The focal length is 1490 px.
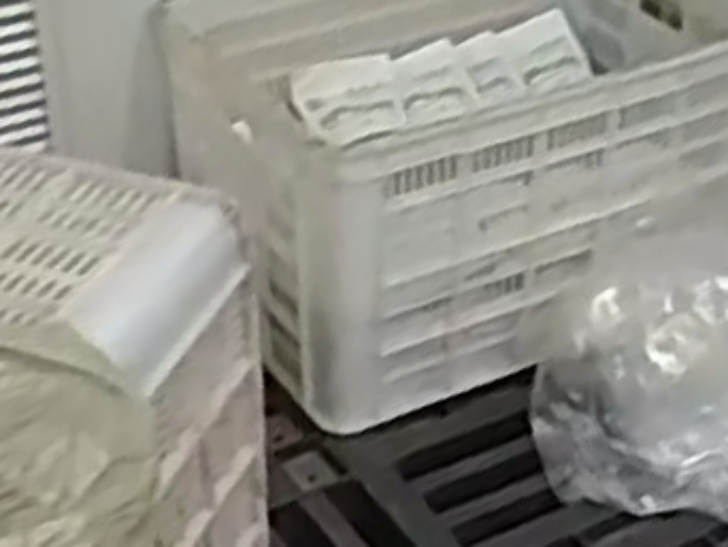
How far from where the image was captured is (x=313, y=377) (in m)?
1.522

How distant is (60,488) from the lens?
2.866ft

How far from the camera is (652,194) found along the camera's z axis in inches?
61.22

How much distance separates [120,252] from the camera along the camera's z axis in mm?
1063

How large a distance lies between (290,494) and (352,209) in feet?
1.038

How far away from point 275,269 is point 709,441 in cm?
46.7

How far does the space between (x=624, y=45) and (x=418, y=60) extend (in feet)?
0.790

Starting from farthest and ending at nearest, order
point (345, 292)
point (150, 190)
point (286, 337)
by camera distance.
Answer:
1. point (286, 337)
2. point (345, 292)
3. point (150, 190)

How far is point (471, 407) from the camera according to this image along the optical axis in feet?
5.162

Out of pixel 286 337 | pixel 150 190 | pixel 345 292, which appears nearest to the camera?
pixel 150 190

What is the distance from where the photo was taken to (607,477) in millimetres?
1476

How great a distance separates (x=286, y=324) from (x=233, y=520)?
35.9 cm

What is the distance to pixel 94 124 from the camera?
1.581 m

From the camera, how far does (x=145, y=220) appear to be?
1.098m

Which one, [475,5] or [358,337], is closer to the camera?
[358,337]

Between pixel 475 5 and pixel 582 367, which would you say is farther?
pixel 475 5

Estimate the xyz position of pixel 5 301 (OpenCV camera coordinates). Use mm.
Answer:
(-248, 19, 1024)

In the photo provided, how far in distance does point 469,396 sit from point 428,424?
2.89 inches

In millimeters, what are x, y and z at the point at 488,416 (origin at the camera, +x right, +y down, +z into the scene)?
(130, 148, 1551)

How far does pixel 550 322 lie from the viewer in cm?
151.5

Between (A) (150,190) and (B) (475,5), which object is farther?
(B) (475,5)

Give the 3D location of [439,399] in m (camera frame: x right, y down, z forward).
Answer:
(0.078, 0.131, 1.549)

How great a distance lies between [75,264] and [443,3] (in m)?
0.784
